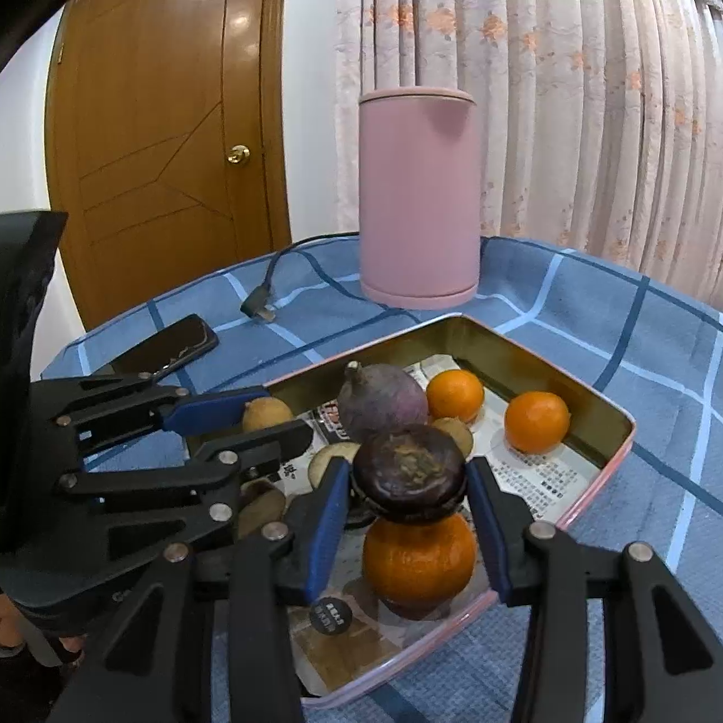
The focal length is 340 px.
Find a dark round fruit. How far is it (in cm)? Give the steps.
Pixel: (410, 470)
Opposite edges: (352, 474), (464, 474)
Span in pixels = 464 - 352 = 112 px
Actual span ~ 3.8 cm
Depth = focal length * actual span / span in pixels = 340 * 3.8 / 112 = 11.5 cm
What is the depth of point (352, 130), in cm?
68.9
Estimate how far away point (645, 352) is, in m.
0.271
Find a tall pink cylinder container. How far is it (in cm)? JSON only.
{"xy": [420, 152], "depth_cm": 25.5}
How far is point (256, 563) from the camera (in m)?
0.063
